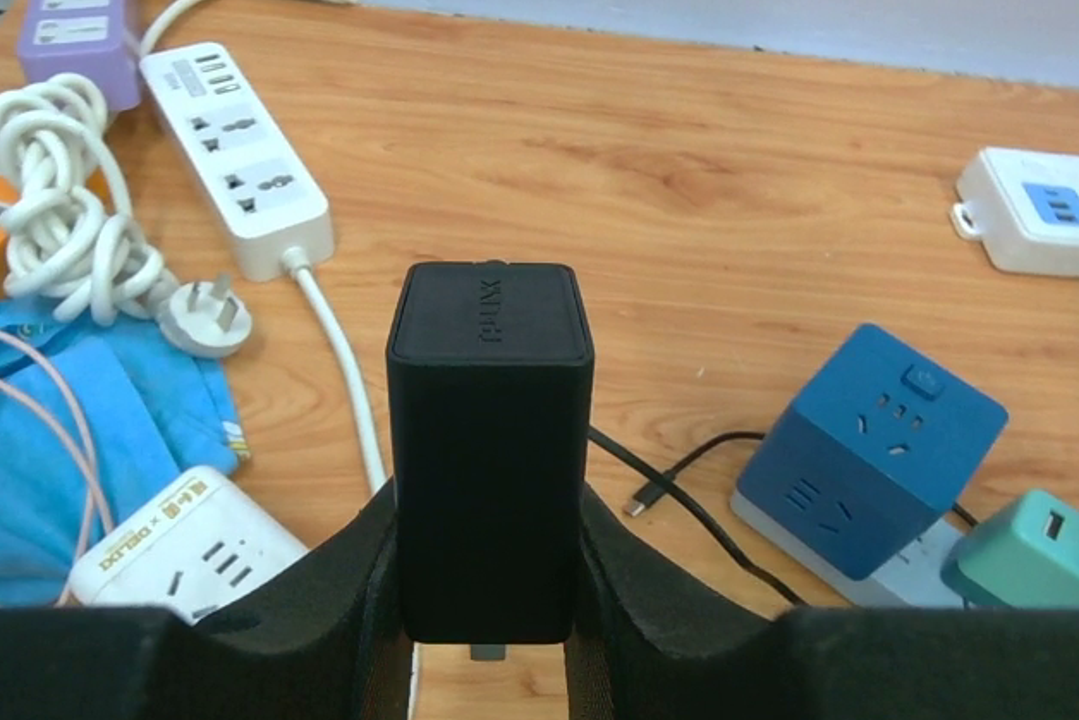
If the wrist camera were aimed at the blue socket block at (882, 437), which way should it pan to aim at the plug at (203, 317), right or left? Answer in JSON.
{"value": "left"}
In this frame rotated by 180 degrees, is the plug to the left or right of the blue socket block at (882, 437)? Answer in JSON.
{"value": "right"}
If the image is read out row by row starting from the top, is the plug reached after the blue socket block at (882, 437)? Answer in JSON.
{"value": "no"}
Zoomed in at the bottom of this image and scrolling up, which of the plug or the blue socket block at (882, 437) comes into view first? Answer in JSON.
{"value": "the blue socket block"}
